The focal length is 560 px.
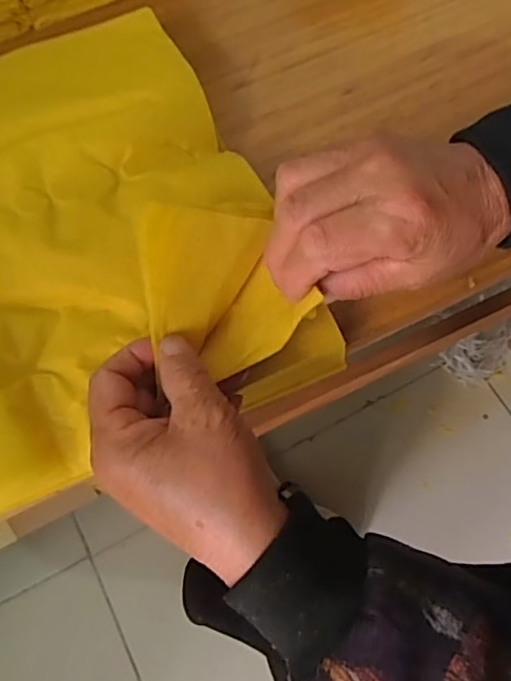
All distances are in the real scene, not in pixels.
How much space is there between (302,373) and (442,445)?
52.5 centimetres

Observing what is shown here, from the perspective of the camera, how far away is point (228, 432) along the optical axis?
0.239 metres

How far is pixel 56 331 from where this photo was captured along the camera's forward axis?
31.1cm

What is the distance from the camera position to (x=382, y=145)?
0.259 metres

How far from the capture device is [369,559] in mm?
236

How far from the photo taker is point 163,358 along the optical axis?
269 millimetres

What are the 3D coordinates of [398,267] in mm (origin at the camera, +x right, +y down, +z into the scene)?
(69, -33, 269)

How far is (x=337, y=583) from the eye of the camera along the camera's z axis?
222 mm

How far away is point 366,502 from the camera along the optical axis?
0.729 m

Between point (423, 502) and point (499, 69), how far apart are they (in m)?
0.526

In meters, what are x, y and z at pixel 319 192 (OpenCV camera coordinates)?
(0.030, -0.064, 0.256)

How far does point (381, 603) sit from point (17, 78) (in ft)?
1.219

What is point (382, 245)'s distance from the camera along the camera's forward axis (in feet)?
0.800

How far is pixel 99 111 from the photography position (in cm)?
35.8

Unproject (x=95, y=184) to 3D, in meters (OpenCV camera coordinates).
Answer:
(-0.092, -0.089, 0.343)
